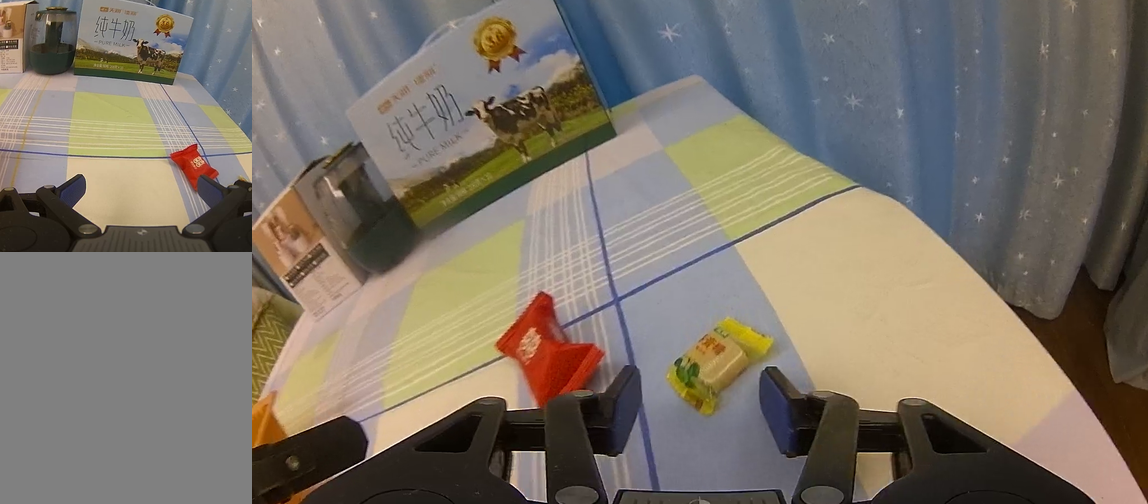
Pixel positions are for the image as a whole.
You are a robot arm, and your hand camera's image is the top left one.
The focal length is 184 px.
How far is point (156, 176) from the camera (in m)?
0.248
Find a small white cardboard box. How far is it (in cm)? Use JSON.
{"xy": [6, 40], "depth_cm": 31.4}
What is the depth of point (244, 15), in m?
0.502
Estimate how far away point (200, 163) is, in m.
0.249
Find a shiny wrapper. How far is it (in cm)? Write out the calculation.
Pixel: (193, 167)
Edges: (183, 173), (203, 158)
Size in the image = sqrt((203 - 183)^2 + (173 - 158)^2) = 25 px
True size: about 3.5 cm
Distance = focal length * true size / size in the image = 184 * 3.5 / 25 = 25.8 cm
